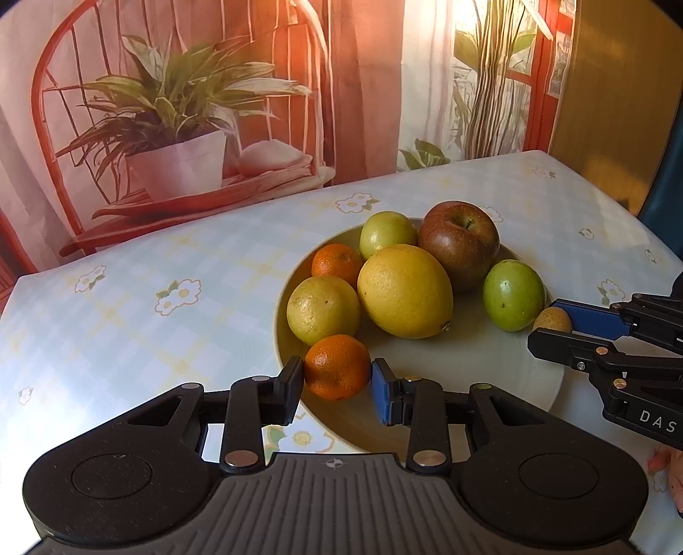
**the depth at the point at (179, 305)?**
0.24 m

**Estimate the camera's range to the point at (500, 260).**
0.23 m

**Give the 3D distance separating the point at (500, 260) and the point at (478, 319).**
0.05 m

**Distance between the point at (437, 475) and the point at (389, 321) please**
0.13 m

**What distance is there between the point at (560, 143) and the point at (135, 79)?**
0.78 m

**Tell me by how much the point at (135, 79) is farther from the camera than the point at (389, 321).**
0.08 m

